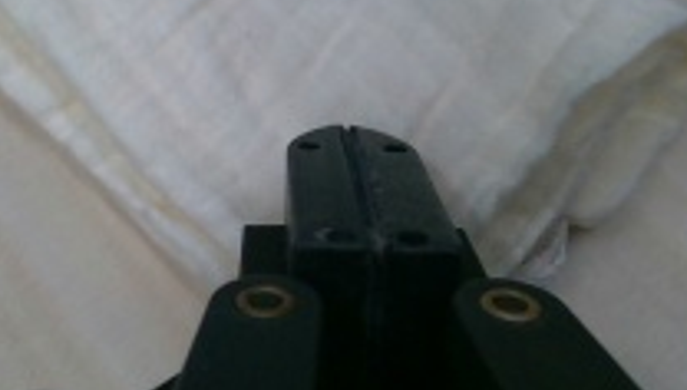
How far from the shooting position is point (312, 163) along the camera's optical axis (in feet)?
0.30

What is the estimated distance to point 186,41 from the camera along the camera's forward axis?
0.12 meters

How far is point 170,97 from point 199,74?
0.01m

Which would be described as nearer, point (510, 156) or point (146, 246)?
point (510, 156)

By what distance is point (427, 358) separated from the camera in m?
0.08

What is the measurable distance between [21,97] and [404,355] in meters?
0.08

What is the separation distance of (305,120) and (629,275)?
0.186ft

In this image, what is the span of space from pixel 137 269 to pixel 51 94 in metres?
0.04

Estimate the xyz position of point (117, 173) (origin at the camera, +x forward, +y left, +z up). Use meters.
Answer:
(0.118, 0.038, 0.004)

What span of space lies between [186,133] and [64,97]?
0.03 meters

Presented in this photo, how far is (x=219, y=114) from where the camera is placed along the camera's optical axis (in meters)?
0.10

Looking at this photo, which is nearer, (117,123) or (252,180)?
(252,180)

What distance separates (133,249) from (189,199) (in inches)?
0.48

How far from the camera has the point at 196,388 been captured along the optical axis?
2.31 inches

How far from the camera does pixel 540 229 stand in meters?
0.10

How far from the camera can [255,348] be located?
0.06 meters

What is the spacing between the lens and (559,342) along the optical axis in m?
0.07

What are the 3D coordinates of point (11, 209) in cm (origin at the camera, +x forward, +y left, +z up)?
(11.6, 5.6, -0.3)

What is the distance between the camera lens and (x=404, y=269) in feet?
0.24

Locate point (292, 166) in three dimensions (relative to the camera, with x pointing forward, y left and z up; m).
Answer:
(0.091, 0.007, 0.004)

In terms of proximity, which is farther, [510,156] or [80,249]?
[80,249]
